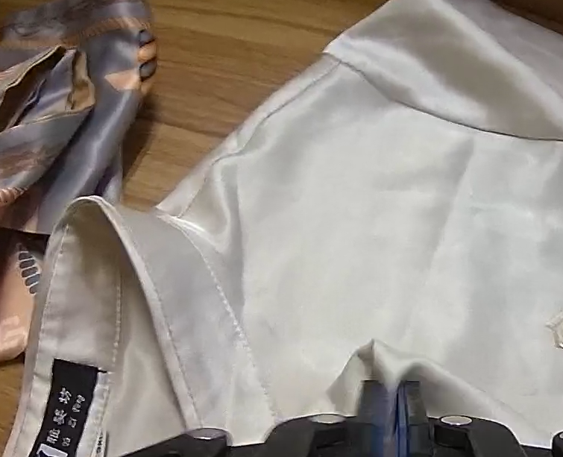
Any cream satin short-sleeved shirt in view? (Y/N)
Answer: Y
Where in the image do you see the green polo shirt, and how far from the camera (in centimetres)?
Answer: No green polo shirt in view, so I can't say.
